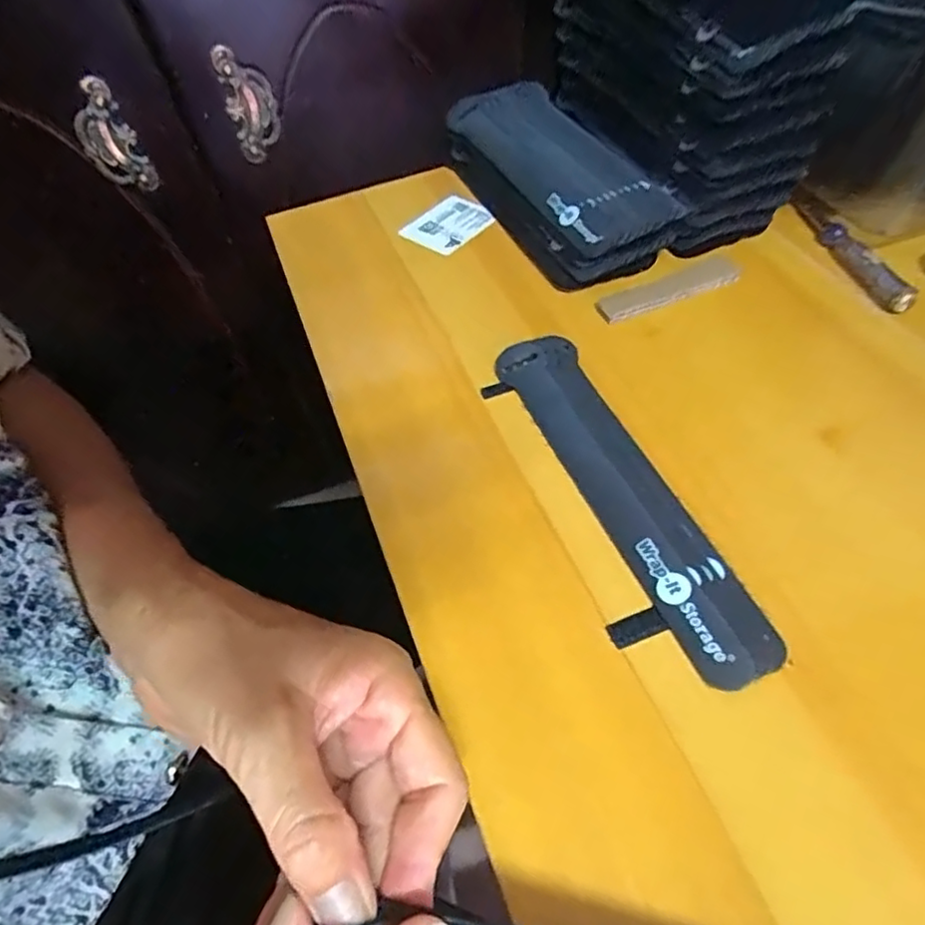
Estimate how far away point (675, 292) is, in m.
0.379
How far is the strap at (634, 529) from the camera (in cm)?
29.4
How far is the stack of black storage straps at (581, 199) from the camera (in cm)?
44.0
